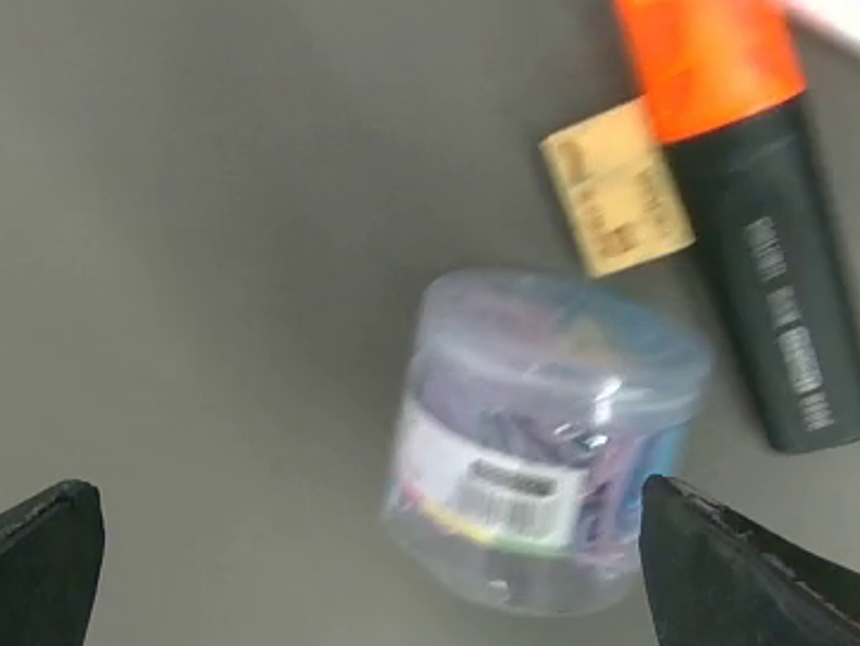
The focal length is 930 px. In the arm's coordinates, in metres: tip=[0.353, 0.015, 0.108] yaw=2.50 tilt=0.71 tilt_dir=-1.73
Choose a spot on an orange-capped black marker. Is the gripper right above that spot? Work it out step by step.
Orange-capped black marker: at (706, 25)
Where the gripper would land: (439, 435)
Error right in the image ≈ 0.043 m
Error up in the image ≈ 0.077 m
Image right, in the arm's axes = (cos(yaw), sin(yaw)) = (cos(2.50), sin(2.50)) = (-0.801, 0.598)
Image up, in the arm's axes = (-sin(yaw), cos(yaw)) = (-0.598, -0.801)
Move = error right × image right + error up × image up = 0.043 × (-0.801, 0.598) + 0.077 × (-0.598, -0.801) = (-0.080, -0.036) m
New position = tip + move = (0.353, 0.015) + (-0.080, -0.036) = (0.273, -0.021) m
Length of the move = √((-0.080)² + (-0.036)²) = 0.088 m
Lined up (within 0.02 m)? 0.088 ≥ 0.02, so no
